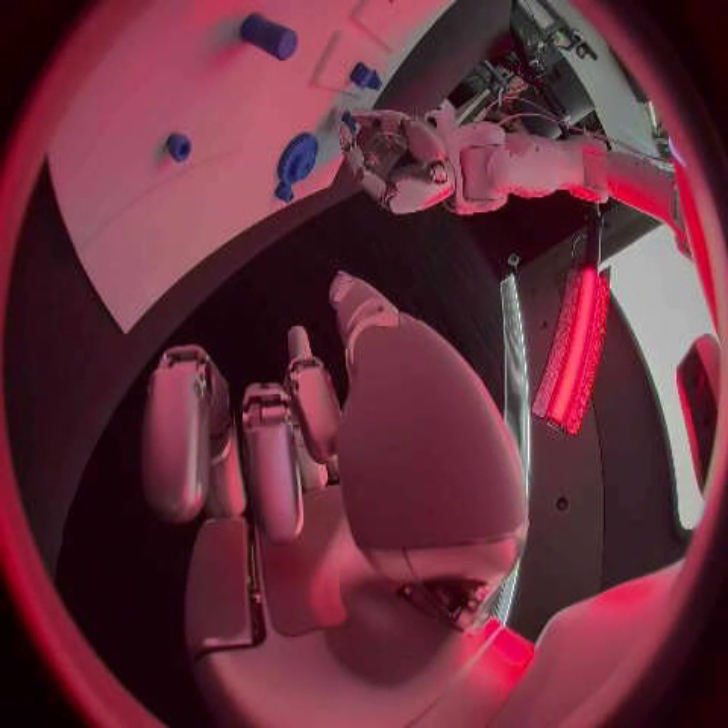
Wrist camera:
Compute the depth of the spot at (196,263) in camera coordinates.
approx. 0.177 meters
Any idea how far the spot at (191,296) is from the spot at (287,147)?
approx. 0.199 meters
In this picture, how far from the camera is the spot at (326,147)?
approx. 0.242 meters
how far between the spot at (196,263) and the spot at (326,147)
approx. 0.230 meters
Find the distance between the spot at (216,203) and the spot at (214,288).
approx. 0.144 meters
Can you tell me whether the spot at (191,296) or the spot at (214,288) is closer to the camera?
the spot at (191,296)
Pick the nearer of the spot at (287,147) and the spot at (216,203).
the spot at (216,203)
